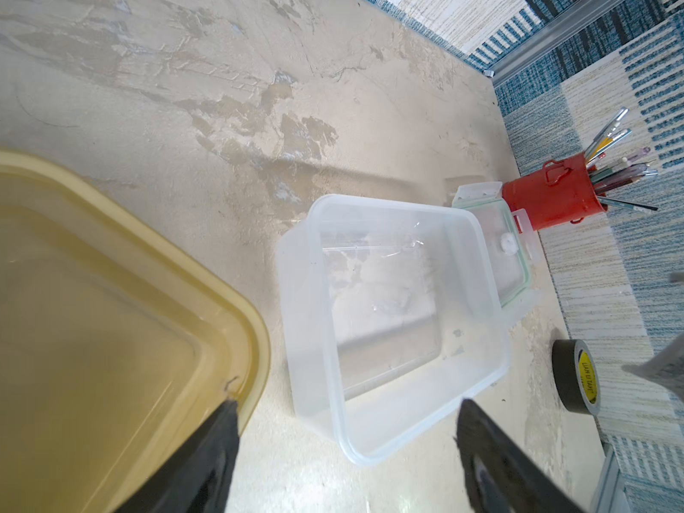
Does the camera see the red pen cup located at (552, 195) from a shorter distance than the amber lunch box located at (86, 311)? no
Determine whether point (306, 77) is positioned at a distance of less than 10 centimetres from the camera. no
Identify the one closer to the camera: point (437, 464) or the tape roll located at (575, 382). Going with point (437, 464).
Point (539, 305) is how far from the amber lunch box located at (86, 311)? Somewhere around 57.1 centimetres.
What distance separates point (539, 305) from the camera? Point (539, 305) sits about 47.8 centimetres away.
